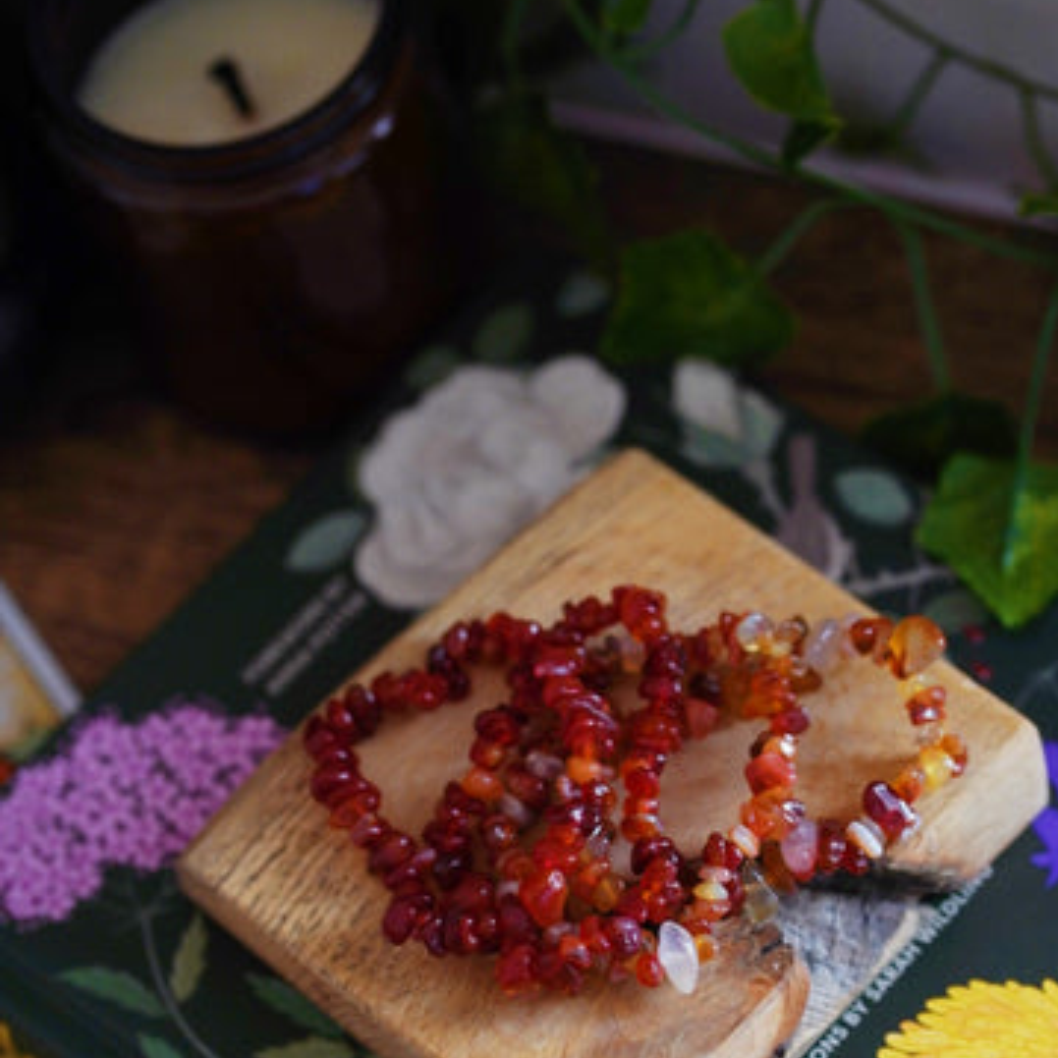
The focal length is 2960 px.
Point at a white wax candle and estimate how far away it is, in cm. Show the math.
Location: (243, 33)
Edge pixels: (81, 104), (378, 4)
Span in the image = sqrt((378 - 81)**2 + (104 - 4)**2) = 313 px
Physical span ~ 6.5 cm
Distance = focal length * physical span / span in the image = 2960 * 6.5 / 313 = 61.5 cm
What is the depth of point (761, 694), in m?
0.546
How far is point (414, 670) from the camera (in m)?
0.566
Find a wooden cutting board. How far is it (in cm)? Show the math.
Location: (611, 1041)
Edge pixels: (381, 1053), (859, 605)
Span in the image = sqrt((859 - 381)**2 + (1053 - 605)**2) = 655 px
Physical span ~ 12.1 cm
Distance = focal length * physical span / span in the image = 2960 * 12.1 / 655 = 54.7 cm
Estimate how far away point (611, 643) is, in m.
0.560
